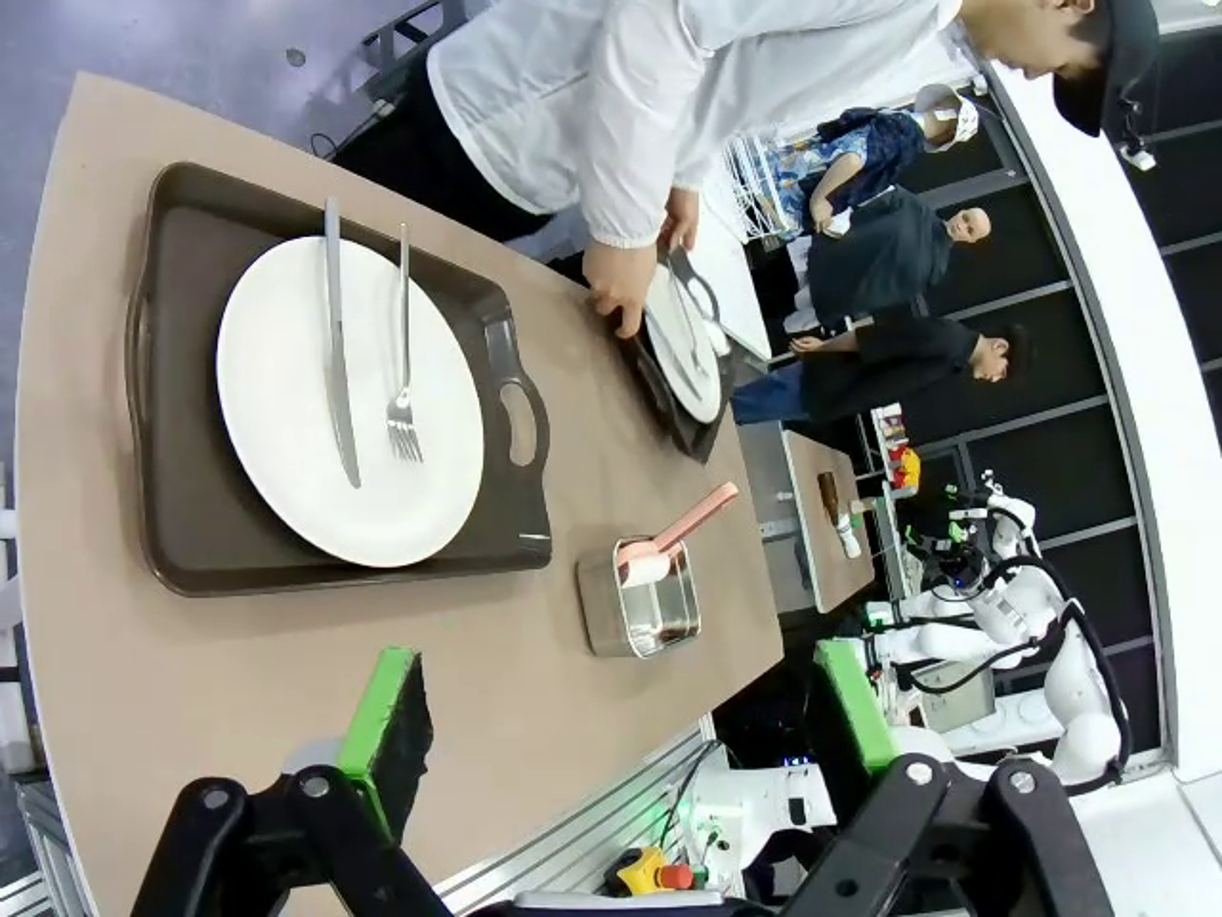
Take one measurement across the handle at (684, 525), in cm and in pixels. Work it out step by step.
True span ≈ 10.9 cm
Edge pixels: (657, 548), (734, 485)
Apparent span = √((734 − 657)² + (548 − 485)²) = 99 px
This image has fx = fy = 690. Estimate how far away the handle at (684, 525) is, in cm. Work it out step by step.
Depth = focal length × true span / apparent span = 690 × 10.9 / 99 = 76.0 cm
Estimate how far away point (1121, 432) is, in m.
3.32
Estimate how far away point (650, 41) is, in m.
0.58
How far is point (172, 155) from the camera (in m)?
0.39
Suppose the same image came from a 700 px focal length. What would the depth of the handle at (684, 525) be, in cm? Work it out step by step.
Depth = focal length × true span / apparent span = 700 × 10.9 / 99 = 77.1 cm
